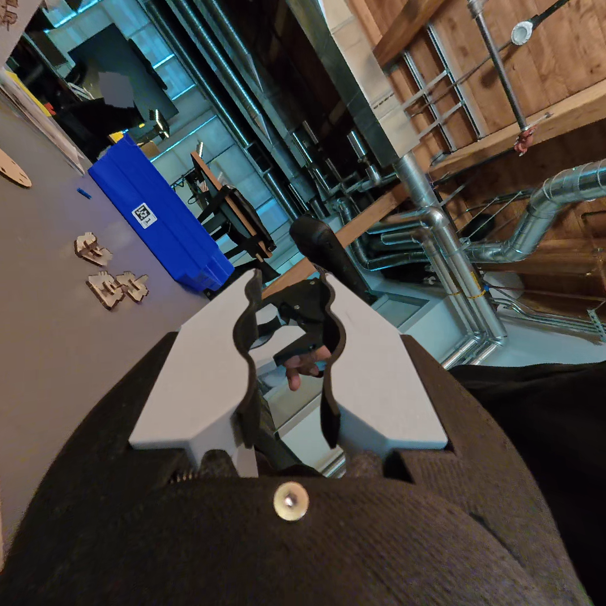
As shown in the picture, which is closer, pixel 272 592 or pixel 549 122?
pixel 272 592

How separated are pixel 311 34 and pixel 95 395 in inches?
132.54

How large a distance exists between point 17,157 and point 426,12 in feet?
10.363

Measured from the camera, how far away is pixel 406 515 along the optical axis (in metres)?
0.049

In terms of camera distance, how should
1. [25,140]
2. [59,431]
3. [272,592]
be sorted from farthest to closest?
[25,140] > [59,431] > [272,592]

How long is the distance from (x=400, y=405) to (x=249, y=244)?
5.966ft

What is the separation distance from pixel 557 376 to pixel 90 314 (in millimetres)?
444

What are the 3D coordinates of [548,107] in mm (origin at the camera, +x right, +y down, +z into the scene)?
(1840, -1480, 2259)

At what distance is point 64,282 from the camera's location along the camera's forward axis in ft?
0.641

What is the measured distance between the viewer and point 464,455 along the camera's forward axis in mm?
62

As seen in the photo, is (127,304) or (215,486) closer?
(215,486)

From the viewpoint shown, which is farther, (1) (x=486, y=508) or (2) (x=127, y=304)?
(2) (x=127, y=304)

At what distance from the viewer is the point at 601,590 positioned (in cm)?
17.8

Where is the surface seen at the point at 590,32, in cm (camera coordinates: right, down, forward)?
(179.4, -170.1, 188.7)

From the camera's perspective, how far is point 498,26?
86.73 inches

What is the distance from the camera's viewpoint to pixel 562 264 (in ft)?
8.331

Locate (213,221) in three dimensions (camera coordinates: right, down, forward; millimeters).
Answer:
(-575, -514, 1815)

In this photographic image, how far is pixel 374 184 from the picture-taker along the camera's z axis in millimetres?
3196

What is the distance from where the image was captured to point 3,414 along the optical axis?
0.100m

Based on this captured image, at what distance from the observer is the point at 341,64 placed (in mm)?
2491

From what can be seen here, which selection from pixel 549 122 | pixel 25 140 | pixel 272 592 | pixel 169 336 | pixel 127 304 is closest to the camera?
pixel 272 592

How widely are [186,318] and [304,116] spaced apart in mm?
5031

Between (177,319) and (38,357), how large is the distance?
0.808 feet
